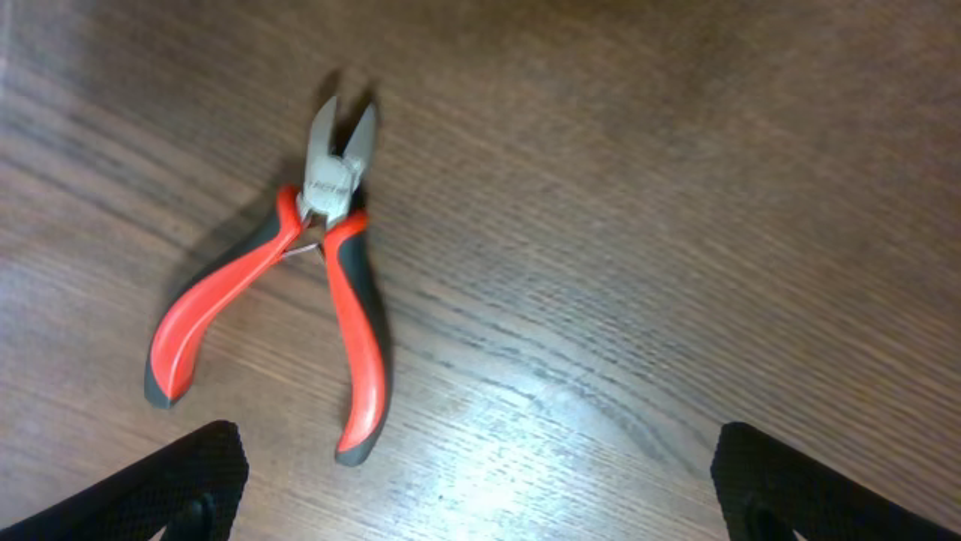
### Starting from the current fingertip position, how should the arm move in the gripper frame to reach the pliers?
4.0 centimetres left, then 3.4 centimetres up, then 5.1 centimetres forward.

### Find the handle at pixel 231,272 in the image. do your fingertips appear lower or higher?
Lower.

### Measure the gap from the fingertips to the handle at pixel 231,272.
Approximately 8.4 centimetres.

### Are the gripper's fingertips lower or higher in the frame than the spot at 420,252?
Lower.

